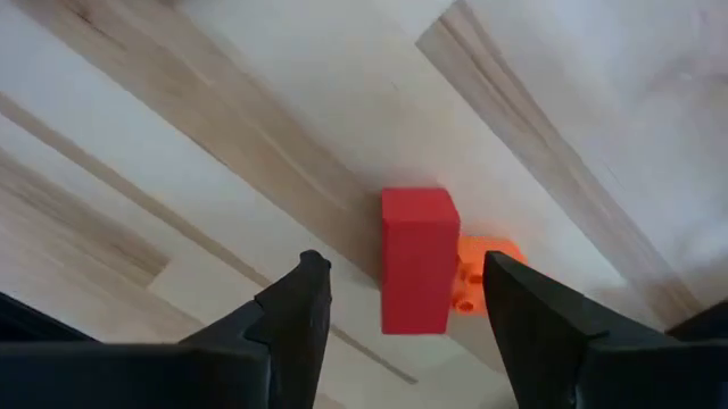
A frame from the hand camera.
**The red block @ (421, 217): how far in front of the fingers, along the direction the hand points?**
34 millimeters

